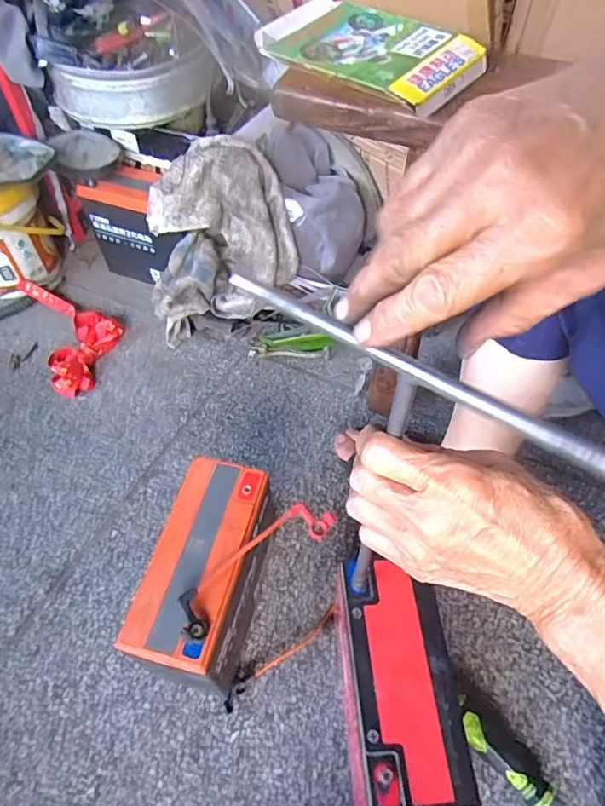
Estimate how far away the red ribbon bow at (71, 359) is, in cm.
83.0
